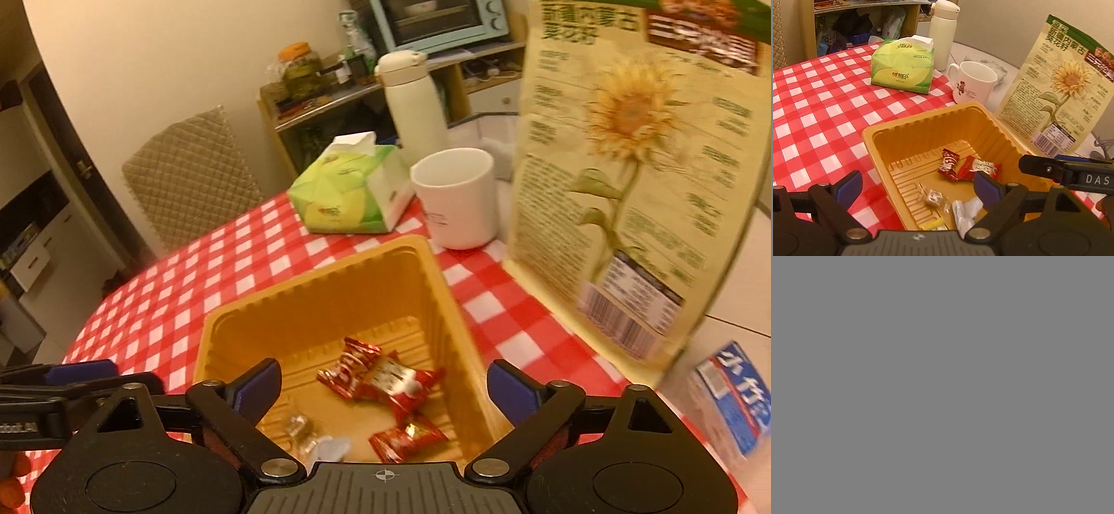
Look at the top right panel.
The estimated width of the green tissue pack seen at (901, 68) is 5 in.
